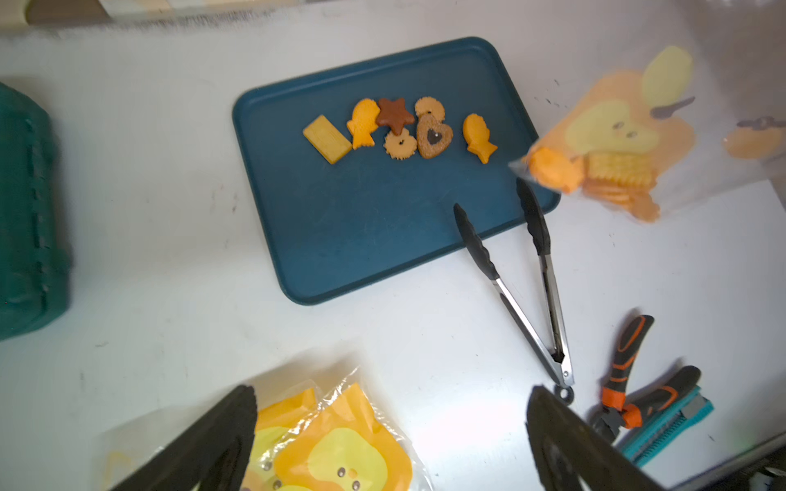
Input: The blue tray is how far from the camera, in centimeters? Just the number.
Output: 33.4
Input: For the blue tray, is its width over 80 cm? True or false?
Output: false
